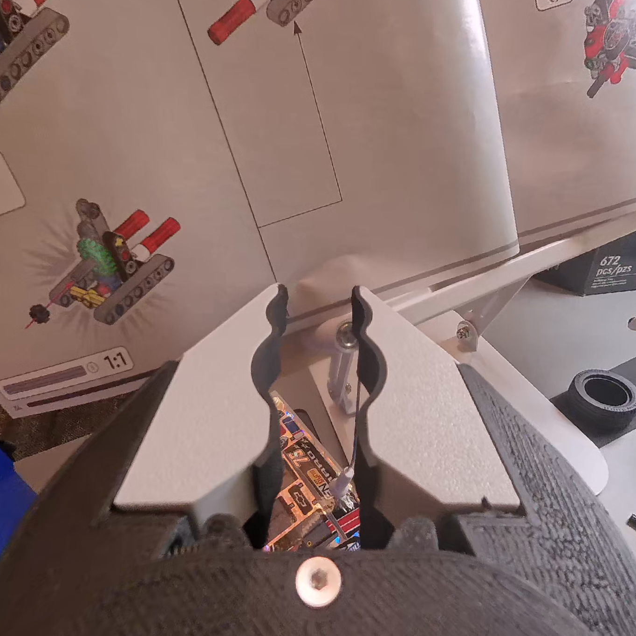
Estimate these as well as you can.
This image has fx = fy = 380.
Estimate depth: pixel (106, 189).
A: 64 millimeters
B: 283 millimeters
C: 30 millimeters
D: 134 millimeters
=> D
Now find how far pixel (251, 291) is from pixel (508, 294).
A: 203 millimeters
B: 105 millimeters
=> A
Is the separation between pixel (532, 224) and the camera under 80 millimeters?
A: No
B: Yes
=> A
Tell me which of pixel (251, 291) and pixel (508, 294) is more distant from the lens.
A: pixel (251, 291)
B: pixel (508, 294)
=> B
What's the camera's distance to pixel (186, 181)?
A: 251 millimeters
B: 73 millimeters
C: 135 millimeters
D: 39 millimeters
=> C
Need the closer of pixel (381, 352) and pixel (69, 54) to the camera.
A: pixel (69, 54)
B: pixel (381, 352)
=> B
